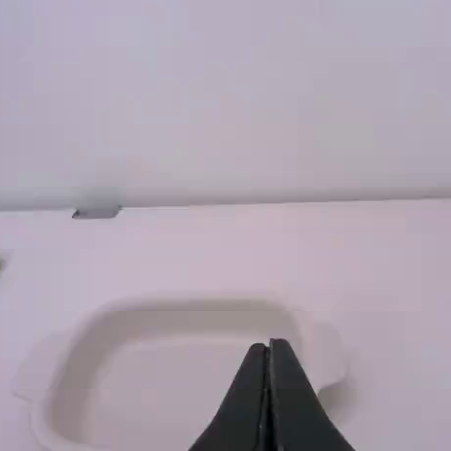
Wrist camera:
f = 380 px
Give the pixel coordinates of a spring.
no spring in this image
Can the camera see the smooth white two-handled dish right now? True or false?
true
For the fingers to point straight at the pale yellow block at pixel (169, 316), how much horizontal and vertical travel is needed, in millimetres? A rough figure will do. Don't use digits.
not visible
